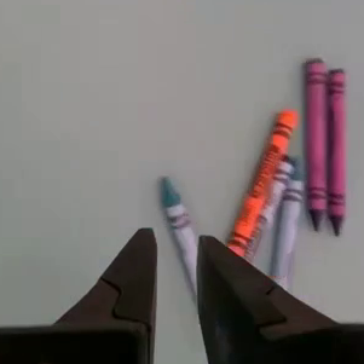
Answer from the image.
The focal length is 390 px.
Input: Tell which is farther away: the surface at column 361, row 226 or the teal crayon @ column 177, row 227.
Output: the surface at column 361, row 226
Input: Tell which is farther away: the surface at column 362, row 205 or the surface at column 11, row 266.
Output: the surface at column 362, row 205
Input: Tell which is farther away: the surface at column 2, row 285 or the surface at column 241, row 69.
Output: the surface at column 241, row 69
Input: Has the surface at column 160, row 161 got more than 0.3 meters of space between it and the camera? Write 1 for yes and 0 for no.
Output: 0
Input: camera to the surface at column 184, row 41 distance pls
Answer in m.
Output: 0.171 meters
Input: Estimate how far the surface at column 184, row 41 lies from the teal crayon @ column 177, row 227 in the physical scene. Answer in m.
Output: 0.080 meters
Input: Work out how far the surface at column 241, row 69 is from the surface at column 362, row 205. Answer in m.
Output: 0.103 meters
